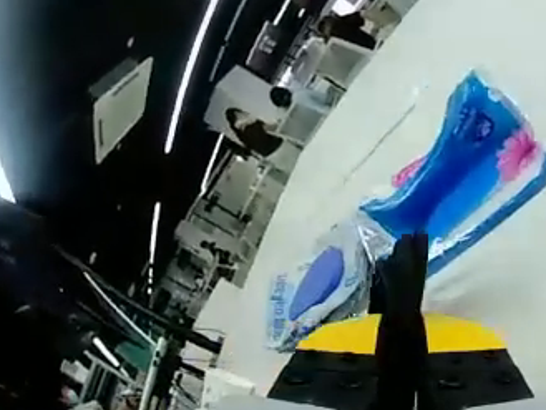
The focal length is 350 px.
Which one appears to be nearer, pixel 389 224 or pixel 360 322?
pixel 360 322

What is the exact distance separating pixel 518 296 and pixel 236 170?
215.23 inches

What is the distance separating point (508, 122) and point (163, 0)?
3.76 m

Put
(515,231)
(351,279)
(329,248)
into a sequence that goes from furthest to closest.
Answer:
(329,248) > (351,279) > (515,231)

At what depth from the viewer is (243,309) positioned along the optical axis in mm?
847

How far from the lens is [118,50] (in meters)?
3.02

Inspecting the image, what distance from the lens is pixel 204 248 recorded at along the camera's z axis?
18.630ft

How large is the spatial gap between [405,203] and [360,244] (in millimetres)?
68

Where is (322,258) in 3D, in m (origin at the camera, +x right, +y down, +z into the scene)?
(0.050, 0.055, 0.361)

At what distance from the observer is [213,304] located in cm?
237.5

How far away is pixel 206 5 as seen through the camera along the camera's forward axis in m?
3.84

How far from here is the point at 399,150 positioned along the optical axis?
34.8cm

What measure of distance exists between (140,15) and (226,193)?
123.75 inches

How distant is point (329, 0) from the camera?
303.4 cm

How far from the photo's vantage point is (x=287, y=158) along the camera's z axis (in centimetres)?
388.9

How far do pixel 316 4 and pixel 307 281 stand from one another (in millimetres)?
3435

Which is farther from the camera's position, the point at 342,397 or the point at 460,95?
the point at 460,95

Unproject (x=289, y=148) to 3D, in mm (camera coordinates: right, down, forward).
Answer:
(179, -620, 3853)

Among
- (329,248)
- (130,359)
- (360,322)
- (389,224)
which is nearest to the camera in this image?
(360,322)

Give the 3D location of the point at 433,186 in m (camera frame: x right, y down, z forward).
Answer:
(0.099, -0.010, 0.201)

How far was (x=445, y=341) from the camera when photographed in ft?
0.28

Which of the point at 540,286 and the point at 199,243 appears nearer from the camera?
the point at 540,286

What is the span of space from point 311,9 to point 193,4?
1.47 meters
